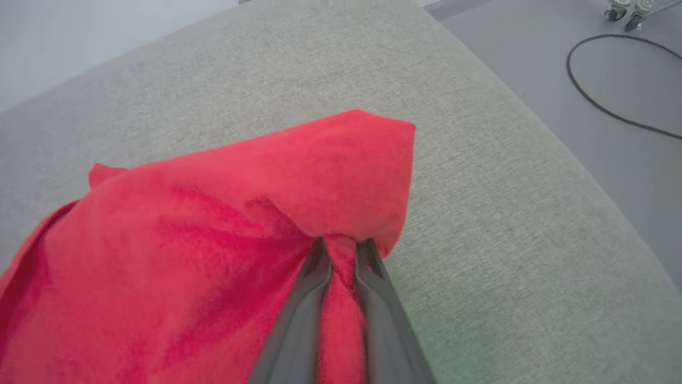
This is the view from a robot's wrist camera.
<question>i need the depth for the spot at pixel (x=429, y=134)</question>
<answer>19cm</answer>
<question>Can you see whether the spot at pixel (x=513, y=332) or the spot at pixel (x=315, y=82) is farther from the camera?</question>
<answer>the spot at pixel (x=315, y=82)</answer>
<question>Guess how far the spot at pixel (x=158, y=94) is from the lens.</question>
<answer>23cm</answer>
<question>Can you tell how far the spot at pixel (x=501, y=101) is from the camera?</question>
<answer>20cm</answer>
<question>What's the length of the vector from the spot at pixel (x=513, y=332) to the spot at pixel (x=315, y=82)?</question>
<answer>22cm</answer>
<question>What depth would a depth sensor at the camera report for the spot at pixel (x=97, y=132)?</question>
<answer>22cm</answer>
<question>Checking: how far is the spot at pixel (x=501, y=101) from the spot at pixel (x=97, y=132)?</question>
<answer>33cm</answer>
